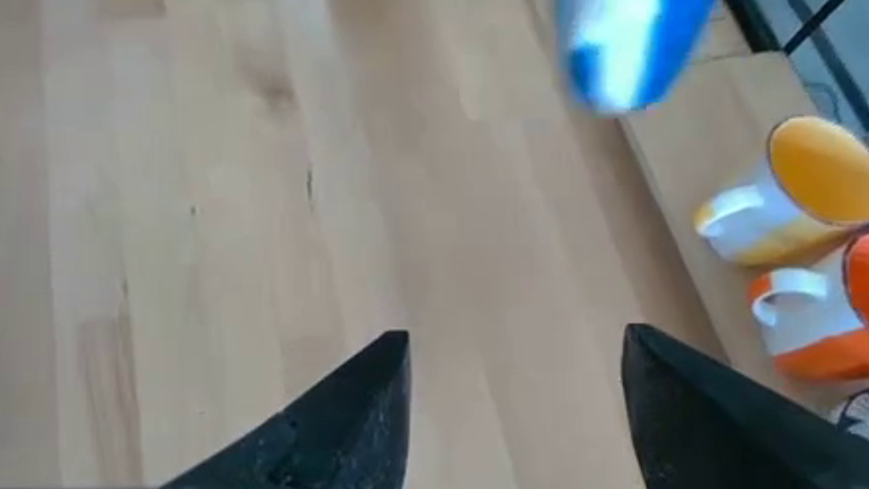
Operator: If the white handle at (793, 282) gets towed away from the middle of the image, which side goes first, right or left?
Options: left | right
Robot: right
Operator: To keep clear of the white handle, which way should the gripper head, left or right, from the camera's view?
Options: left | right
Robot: left
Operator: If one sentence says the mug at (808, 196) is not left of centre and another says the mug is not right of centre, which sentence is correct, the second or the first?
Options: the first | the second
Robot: the first
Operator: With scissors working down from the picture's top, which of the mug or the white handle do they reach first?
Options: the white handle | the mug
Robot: the mug
